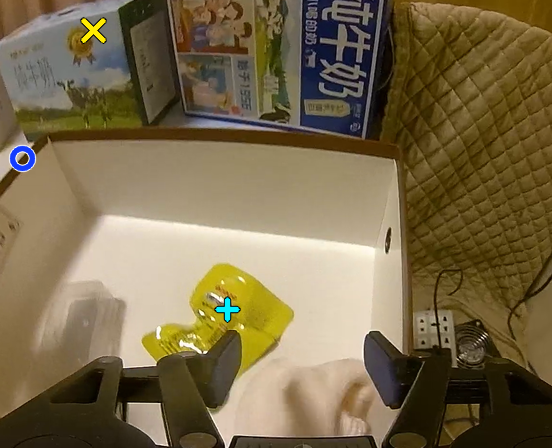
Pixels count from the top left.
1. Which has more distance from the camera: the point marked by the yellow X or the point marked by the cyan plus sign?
the point marked by the yellow X
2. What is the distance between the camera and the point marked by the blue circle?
28.5 cm
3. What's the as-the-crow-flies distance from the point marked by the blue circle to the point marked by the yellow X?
20.2 cm
